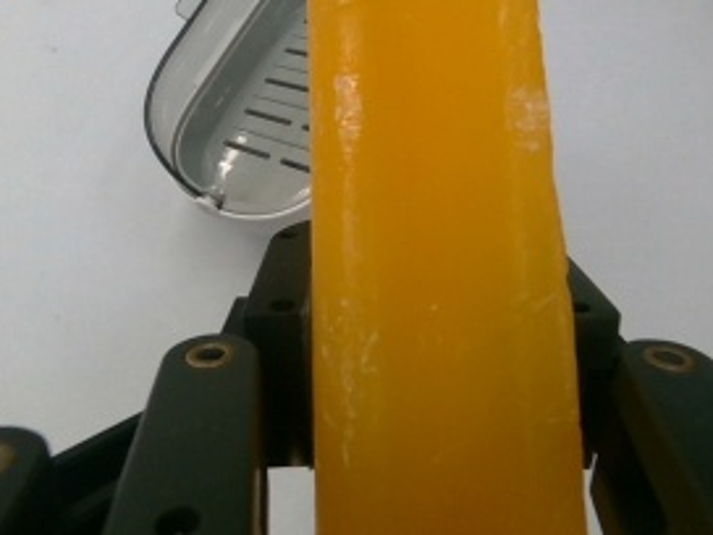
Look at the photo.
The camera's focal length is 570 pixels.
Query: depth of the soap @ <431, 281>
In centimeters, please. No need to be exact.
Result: About 7 cm
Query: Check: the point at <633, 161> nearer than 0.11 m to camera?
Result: No
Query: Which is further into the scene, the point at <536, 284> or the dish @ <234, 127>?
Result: The dish @ <234, 127>
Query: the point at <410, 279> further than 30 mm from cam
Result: Yes
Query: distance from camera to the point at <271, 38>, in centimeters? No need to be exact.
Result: About 25 cm
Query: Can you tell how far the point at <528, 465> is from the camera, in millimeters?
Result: About 67 mm
